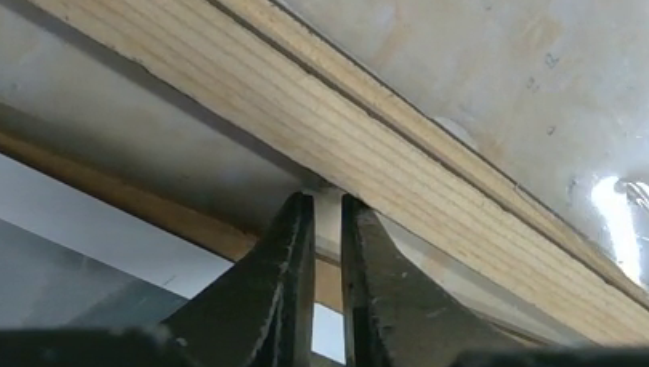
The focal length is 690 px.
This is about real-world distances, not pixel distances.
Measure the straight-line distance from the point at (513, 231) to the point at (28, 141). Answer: 11.4 centimetres
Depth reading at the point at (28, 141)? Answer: 12.2 centimetres
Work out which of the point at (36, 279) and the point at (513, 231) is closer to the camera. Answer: the point at (36, 279)
